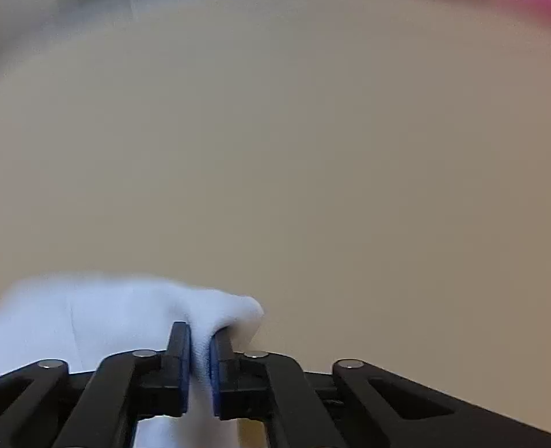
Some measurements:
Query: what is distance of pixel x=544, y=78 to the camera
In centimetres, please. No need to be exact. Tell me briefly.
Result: From the viewpoint of this photo, pixel x=544, y=78 is 45 cm away.
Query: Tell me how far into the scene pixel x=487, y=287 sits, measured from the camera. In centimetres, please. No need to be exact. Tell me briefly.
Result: The range from the camera to pixel x=487, y=287 is 26 cm.
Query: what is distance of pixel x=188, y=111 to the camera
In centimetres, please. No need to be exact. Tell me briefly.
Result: From where the picture was taken, pixel x=188, y=111 is about 52 cm away.
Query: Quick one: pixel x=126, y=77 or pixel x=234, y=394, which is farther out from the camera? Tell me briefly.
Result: Comparing pixel x=234, y=394 with pixel x=126, y=77, the object at greater depth is pixel x=126, y=77.
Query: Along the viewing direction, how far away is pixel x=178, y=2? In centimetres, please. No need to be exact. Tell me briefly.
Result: Seen from the camera, pixel x=178, y=2 lies at a depth of 112 cm.
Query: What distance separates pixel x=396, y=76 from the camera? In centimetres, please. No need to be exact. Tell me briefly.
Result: The camera sees pixel x=396, y=76 at a depth of 50 cm.
